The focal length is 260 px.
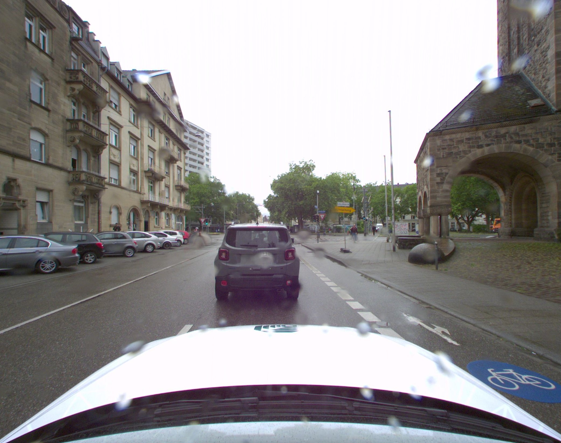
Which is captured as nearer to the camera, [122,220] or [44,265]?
[44,265]

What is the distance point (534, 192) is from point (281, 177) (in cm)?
6237

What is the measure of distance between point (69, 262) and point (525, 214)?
25.2 metres

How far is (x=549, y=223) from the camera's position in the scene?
1414 cm

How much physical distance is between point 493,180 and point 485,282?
1673cm

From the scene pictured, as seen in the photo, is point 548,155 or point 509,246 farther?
point 548,155

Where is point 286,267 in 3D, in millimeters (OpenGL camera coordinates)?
(97, -891, -5128)

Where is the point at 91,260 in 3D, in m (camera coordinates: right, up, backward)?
(-9.07, -1.86, -12.14)

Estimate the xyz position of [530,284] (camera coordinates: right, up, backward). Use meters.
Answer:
(6.11, -1.52, -6.63)

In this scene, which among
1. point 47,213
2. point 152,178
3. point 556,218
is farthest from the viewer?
point 152,178

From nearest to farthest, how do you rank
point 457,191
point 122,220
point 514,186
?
point 514,186
point 122,220
point 457,191

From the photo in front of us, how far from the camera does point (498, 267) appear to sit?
8645mm

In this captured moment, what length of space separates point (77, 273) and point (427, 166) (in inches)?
739

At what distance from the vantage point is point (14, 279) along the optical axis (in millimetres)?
8544

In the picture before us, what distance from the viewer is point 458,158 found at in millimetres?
15053

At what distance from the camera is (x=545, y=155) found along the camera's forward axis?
13.7 meters

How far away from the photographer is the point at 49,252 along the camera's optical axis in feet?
31.1

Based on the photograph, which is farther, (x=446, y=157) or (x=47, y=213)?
(x=47, y=213)

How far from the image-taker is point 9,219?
1478 cm

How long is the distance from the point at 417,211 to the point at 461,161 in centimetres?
697

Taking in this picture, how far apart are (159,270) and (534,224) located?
2205 centimetres

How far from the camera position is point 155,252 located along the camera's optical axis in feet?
60.5

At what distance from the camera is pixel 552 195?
1389 cm
